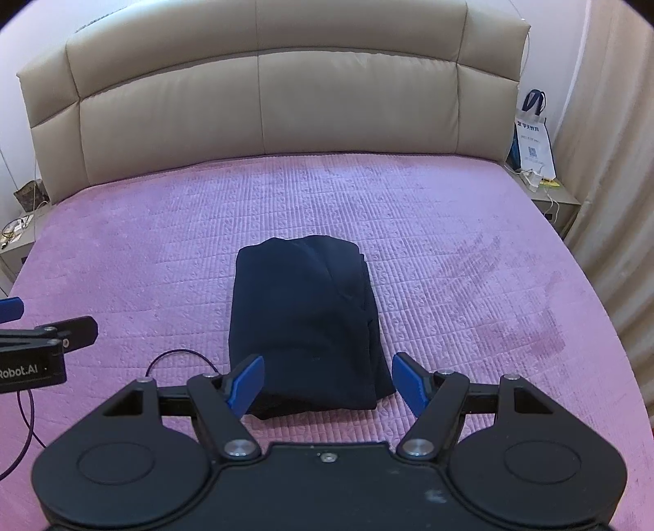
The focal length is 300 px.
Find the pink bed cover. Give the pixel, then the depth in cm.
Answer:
[449,253], 63.9 cm

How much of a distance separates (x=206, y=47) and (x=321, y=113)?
41.4 cm

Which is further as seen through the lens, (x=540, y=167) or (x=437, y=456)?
(x=540, y=167)

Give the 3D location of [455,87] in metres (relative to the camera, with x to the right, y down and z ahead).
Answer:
(0.404, -0.645, 0.788)

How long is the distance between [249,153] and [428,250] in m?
0.60

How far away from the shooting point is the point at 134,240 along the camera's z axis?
63.8cm

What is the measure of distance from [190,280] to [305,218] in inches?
11.70

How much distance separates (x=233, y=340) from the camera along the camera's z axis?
0.44 metres

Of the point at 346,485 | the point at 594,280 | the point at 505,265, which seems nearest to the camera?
the point at 346,485

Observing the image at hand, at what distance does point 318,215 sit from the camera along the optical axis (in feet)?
2.33

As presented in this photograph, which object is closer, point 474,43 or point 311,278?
point 311,278

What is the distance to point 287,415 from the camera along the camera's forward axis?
1.329 ft

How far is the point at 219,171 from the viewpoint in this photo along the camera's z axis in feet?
2.73

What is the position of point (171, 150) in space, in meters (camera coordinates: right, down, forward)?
(-0.501, -0.415, 0.787)

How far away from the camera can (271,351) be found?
435mm

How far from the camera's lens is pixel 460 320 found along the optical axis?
52.5 cm

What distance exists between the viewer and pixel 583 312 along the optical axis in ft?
1.78

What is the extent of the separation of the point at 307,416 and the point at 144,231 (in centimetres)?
60.5
